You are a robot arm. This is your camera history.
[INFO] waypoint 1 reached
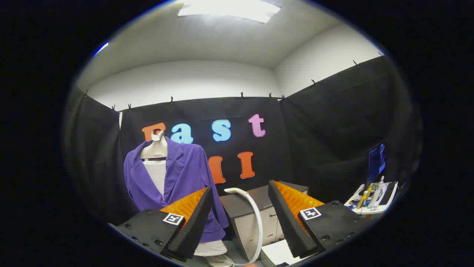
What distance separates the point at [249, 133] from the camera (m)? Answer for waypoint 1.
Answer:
Around 1.39 m.
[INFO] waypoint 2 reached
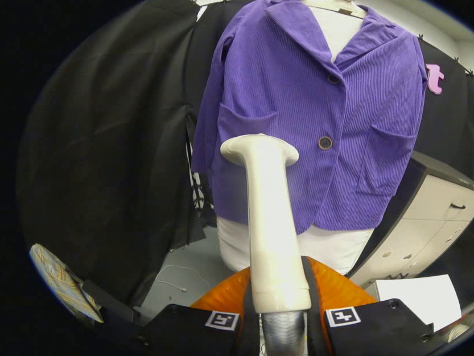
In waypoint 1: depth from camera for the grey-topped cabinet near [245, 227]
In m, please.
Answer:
Around 0.49 m.
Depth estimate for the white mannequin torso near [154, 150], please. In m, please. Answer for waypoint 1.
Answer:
Around 0.48 m.
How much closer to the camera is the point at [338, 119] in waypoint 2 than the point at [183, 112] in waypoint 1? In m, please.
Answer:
0.98 m.
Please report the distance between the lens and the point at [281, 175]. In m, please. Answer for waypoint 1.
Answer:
Around 1.36 m.
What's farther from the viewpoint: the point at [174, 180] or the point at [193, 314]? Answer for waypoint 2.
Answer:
The point at [174, 180].
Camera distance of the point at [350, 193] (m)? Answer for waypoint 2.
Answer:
Around 0.29 m.
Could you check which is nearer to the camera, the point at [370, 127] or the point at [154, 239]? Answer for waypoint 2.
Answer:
The point at [370, 127].
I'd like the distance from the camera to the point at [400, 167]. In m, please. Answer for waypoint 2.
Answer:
Around 0.25 m.
